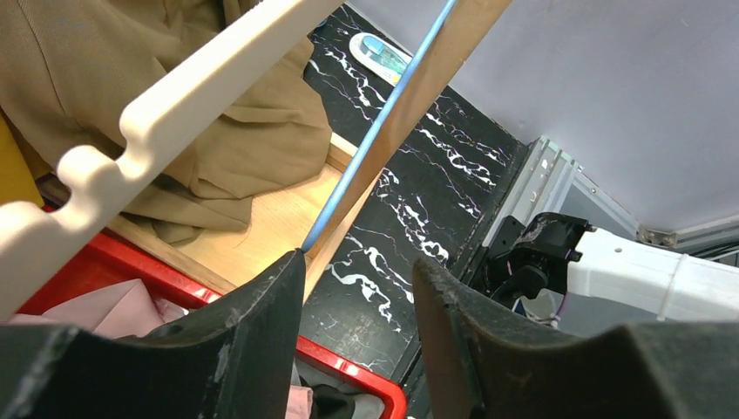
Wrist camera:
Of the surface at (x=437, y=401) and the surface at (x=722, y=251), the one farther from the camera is the surface at (x=722, y=251).
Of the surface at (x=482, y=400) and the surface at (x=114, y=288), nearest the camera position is the surface at (x=482, y=400).
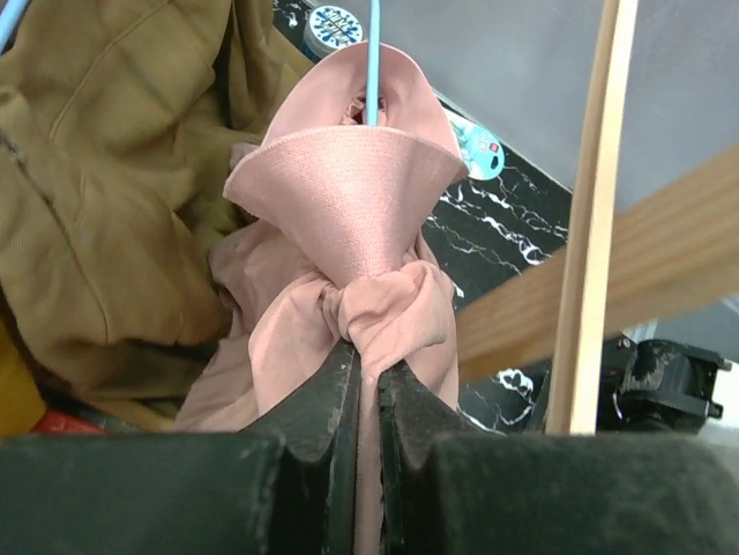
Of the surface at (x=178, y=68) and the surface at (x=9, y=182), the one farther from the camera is the surface at (x=178, y=68).
